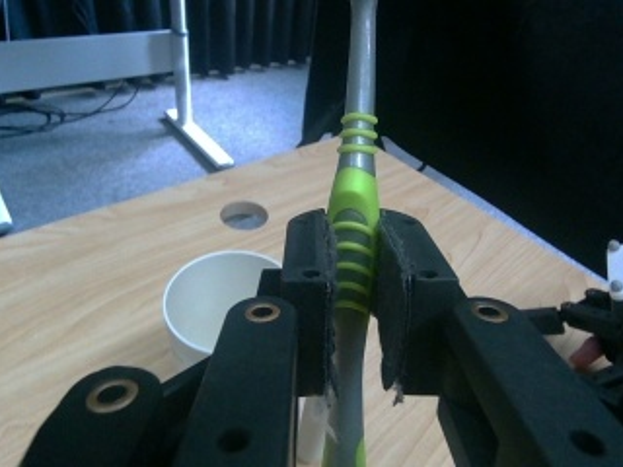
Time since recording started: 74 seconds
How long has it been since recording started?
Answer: It has been 74 seconds since recording started.
How far is the spot at [80, 259] from where the picture was taken (inches)? Leave out the unit.
Answer: 14.6
Guess how far the spot at [4, 131] is from the lens. Report lengths in inches. Leave out the unit.
Answer: 65.9
Nearer to camera: the toothbrush at [351, 228], or the spot at [30, 337]?
Answer: toothbrush at [351, 228]
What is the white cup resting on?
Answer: the wooden table
How far away from the viewer does the spot at [476, 411] sit (inches)? Leave out the unit.
Answer: 2.7
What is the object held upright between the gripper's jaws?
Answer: It looks like a green and grey toothbrush.
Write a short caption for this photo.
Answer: A black gripper holds a green and grey toothbrush above a wooden table with a white cup on it.
